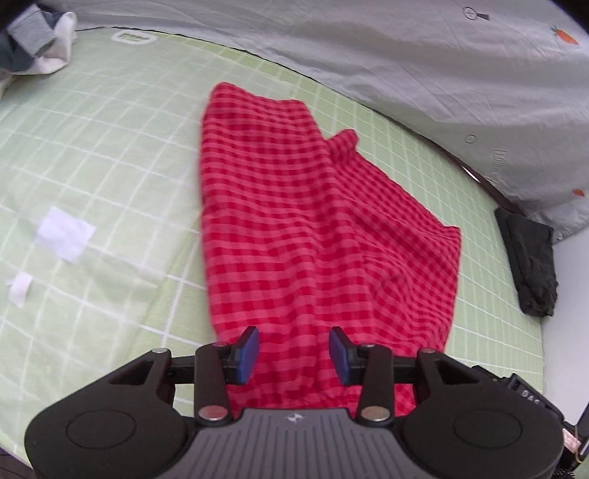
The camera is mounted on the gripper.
Q1. Judging from the image, how far is the spot at pixel (337, 185) from the spot at pixel (249, 222), in centimetres? Roughly is fine. Leave out the unit.
A1. 10

Q2. What's the camera depth reading for the spot at pixel (252, 219), in centimetres? Roughly is fine. Leave out the unit.
A2. 24

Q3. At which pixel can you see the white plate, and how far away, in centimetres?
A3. not in this picture

Q4. Point to a red checked garment.
A4. (313, 236)

